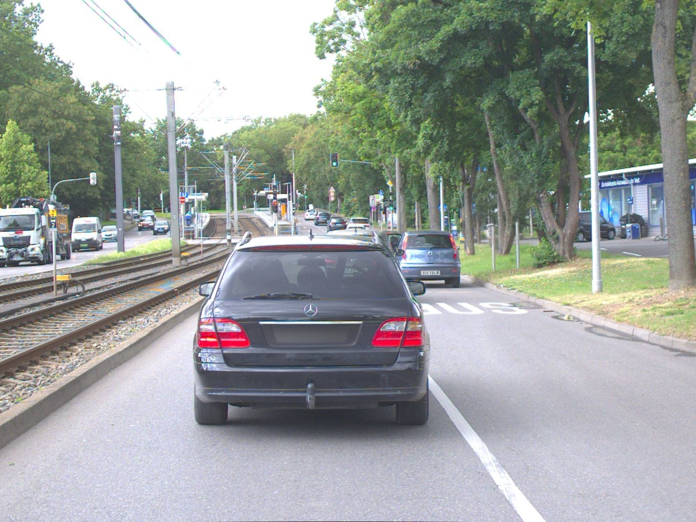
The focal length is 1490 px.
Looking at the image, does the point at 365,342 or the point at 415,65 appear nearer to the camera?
the point at 365,342

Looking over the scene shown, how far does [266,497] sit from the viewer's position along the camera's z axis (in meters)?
8.76

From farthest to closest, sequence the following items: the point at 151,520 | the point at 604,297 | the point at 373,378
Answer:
the point at 604,297
the point at 373,378
the point at 151,520

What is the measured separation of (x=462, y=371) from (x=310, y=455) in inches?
242

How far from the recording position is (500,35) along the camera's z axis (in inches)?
1500

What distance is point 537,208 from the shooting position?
41882 mm

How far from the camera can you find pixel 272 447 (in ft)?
34.6

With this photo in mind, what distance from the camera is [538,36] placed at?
4207 centimetres

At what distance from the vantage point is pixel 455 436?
11.2m

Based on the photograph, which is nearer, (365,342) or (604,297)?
(365,342)

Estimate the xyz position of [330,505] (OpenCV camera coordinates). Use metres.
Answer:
(-0.10, 1.37, 8.43)

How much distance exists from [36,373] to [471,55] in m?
24.6

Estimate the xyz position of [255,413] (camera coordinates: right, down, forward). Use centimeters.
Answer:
(-69, 112, 1105)

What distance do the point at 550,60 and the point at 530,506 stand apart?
114 feet

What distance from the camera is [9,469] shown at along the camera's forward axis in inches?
377

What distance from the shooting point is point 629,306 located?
24.4 m

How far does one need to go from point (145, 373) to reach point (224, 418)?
195 inches

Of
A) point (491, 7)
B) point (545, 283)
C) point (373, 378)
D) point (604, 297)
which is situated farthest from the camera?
point (491, 7)

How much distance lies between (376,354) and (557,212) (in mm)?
30872

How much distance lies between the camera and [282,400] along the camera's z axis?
1023cm

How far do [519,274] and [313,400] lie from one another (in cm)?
2960

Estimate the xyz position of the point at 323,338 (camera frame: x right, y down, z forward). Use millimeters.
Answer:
(-170, 531, 10321)

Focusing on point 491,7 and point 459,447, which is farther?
point 491,7
